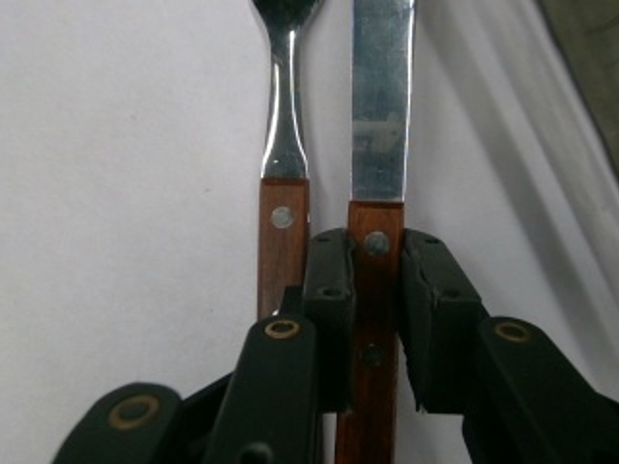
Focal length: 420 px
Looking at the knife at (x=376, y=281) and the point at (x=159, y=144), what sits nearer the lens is the knife at (x=376, y=281).
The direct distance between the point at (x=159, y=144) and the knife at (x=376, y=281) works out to 7.3 cm.
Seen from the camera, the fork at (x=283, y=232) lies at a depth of 10.9 cm.
